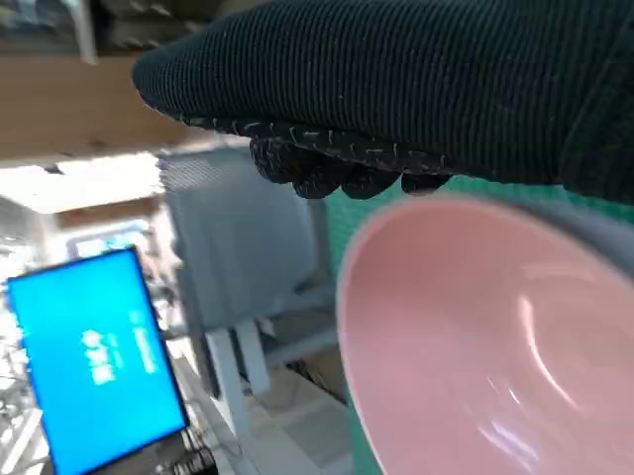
I'd like the distance from the camera to the bowl at (495,336). Answer in meters.
about 0.165 meters
Using depth, how far is the spot at pixel (519,412) from the bowl at (495,336)? Answer in meters.
about 0.030 meters
Could you estimate how far the spot at pixel (565,439) is from the camera? Answer in meters.
about 0.145 meters
What's the depth of the spot at pixel (408,313) in this frame? Answer in meters.
about 0.175 meters
In terms of distance from the camera, does the spot at pixel (572,346) exceed the spot at pixel (432,310)? (Y/N)
N
Taking depth into account, what's the distance between the spot at pixel (432,310) and the spot at pixel (408,313)? Answer in meters.
about 0.010 meters
what is distance of the spot at pixel (533,406) to the camera
Answer in meters.
about 0.156 meters
